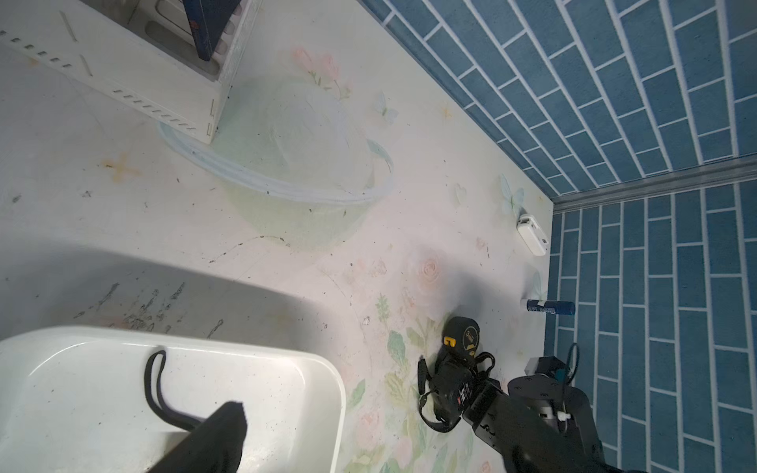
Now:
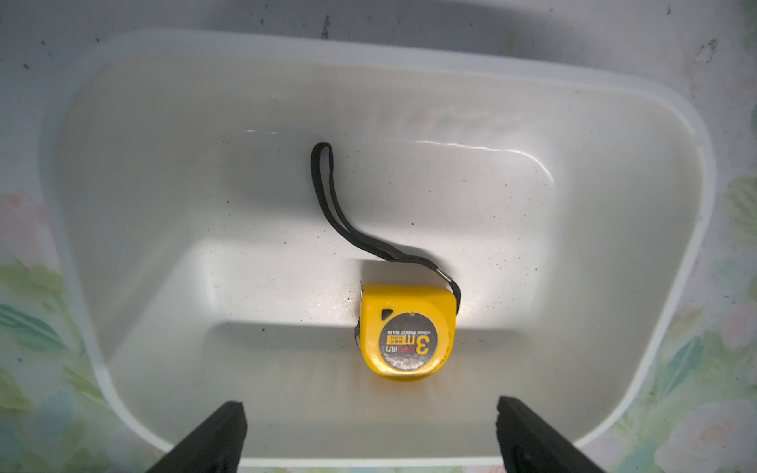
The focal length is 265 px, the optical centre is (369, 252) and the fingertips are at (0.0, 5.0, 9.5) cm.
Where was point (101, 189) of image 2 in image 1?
out of view
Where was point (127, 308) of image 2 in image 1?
out of view
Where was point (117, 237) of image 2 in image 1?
out of view
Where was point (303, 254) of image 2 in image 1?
[115, 431]
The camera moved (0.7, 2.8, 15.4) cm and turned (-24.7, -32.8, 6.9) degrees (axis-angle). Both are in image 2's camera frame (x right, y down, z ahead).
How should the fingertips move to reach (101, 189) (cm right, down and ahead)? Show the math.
Match in image 1: out of view, so can't triangulate
Depth by eye ≈ 9.9 cm
Right of the camera = (x - centre x) * depth / focal length = (101 - 369) * 9.9 / 265 = -10.0 cm
Down from the camera = (y - centre y) * depth / focal length = (189 - 252) * 9.9 / 265 = -2.4 cm
Offset = (right, down, depth) - fingertips = (-10.0, -2.4, 9.9) - (0.0, 5.0, 9.5) = (-10.0, -7.4, 0.4) cm
Between the fingers? no
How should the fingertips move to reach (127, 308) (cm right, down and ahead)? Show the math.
Match in image 1: out of view, so can't triangulate
Depth by eye ≈ 11.5 cm
Right of the camera ≈ -10.5 cm
Down from the camera ≈ 2.2 cm
Offset = (right, down, depth) - fingertips = (-10.5, 2.2, 11.5) - (0.0, 5.0, 9.5) = (-10.5, -2.8, 2.0) cm
Between the fingers? no
